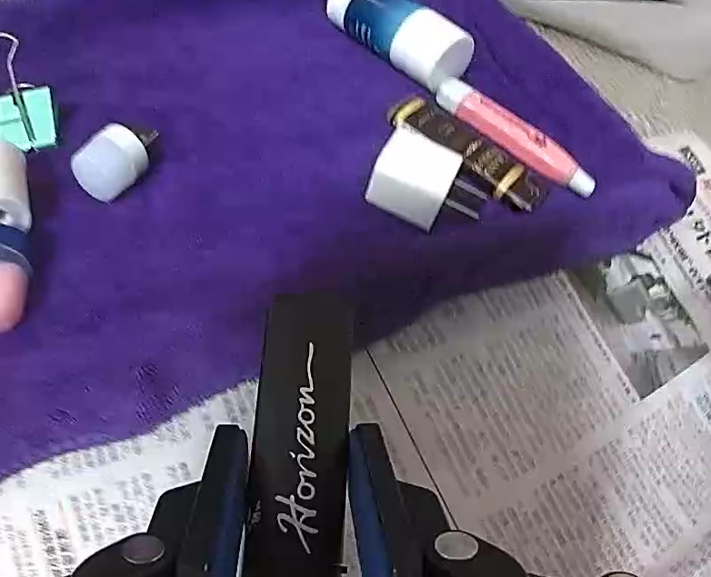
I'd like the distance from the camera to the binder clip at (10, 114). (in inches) It's about 7.7 inches away.
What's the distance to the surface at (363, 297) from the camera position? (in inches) Close to 6.7 inches.
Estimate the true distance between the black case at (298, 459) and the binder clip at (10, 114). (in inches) That's roughly 7.5 inches.
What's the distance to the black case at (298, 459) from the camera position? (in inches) I'd estimate 4.5 inches.
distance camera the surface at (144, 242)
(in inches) It's about 7.6 inches away.
